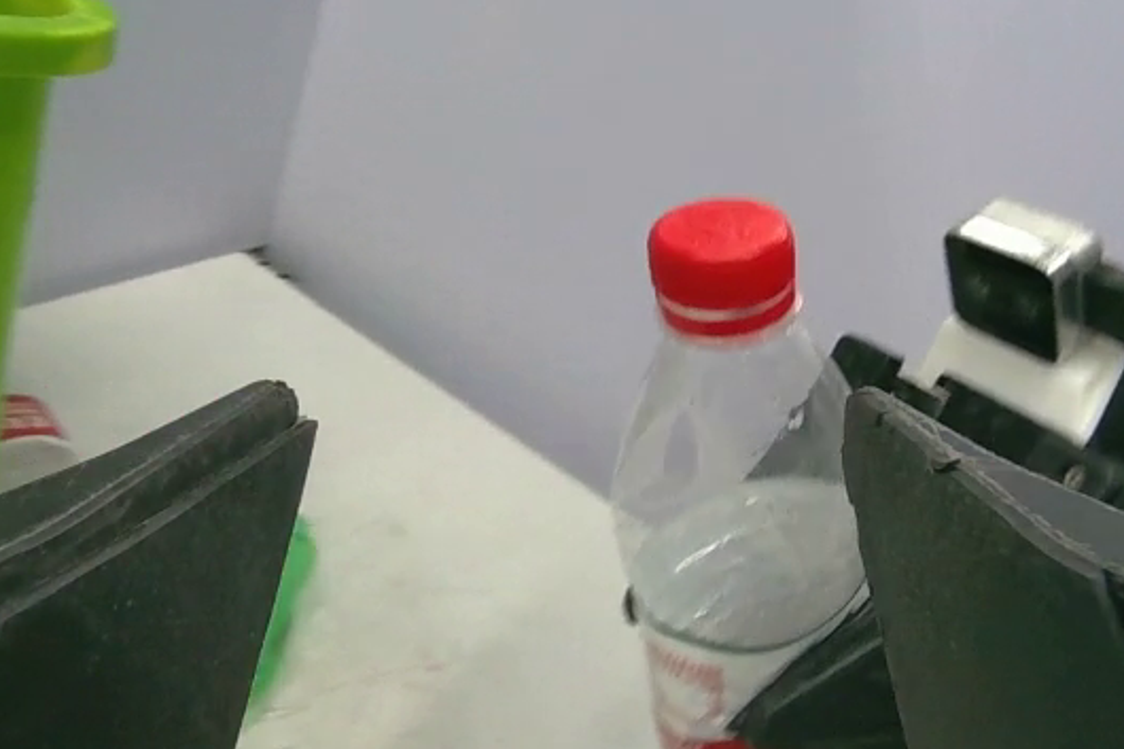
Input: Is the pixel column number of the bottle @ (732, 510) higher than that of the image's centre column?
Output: yes
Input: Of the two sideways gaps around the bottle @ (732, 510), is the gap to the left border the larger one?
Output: yes
